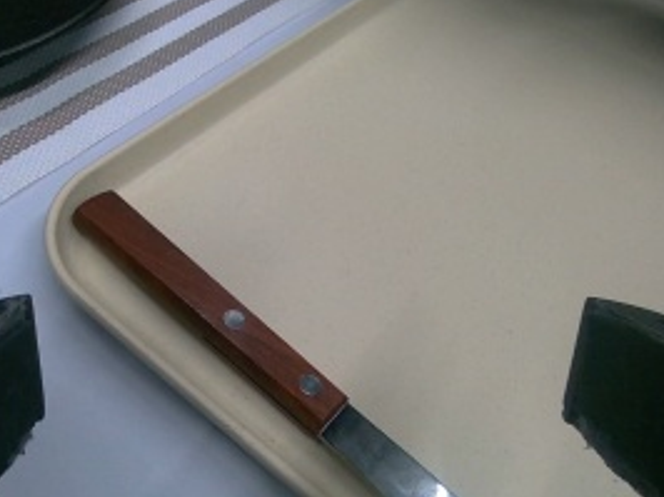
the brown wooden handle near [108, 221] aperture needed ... 13 mm.
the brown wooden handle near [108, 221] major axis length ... 98 mm.
